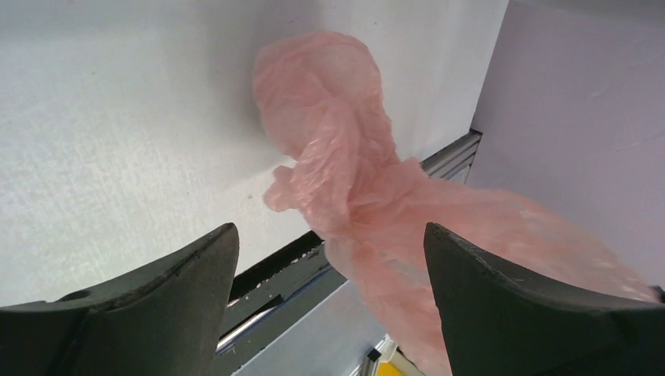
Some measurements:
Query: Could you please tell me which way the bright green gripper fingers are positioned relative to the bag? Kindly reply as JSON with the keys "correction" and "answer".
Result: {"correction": "The gripper fingers are black, not bright green.", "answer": "They are in the lower part of the photo, on either side of part of the bag."}
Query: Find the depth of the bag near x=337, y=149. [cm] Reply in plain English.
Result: About 20.0 cm from the camera.
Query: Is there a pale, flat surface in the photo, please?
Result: Yes, there is.
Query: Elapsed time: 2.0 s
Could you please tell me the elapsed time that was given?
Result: 2.0 s
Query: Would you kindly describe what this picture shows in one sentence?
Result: A crumpled, translucent pink plastic bag hangs over a pale surface, with the two black fingers of a gripper in the foreground.
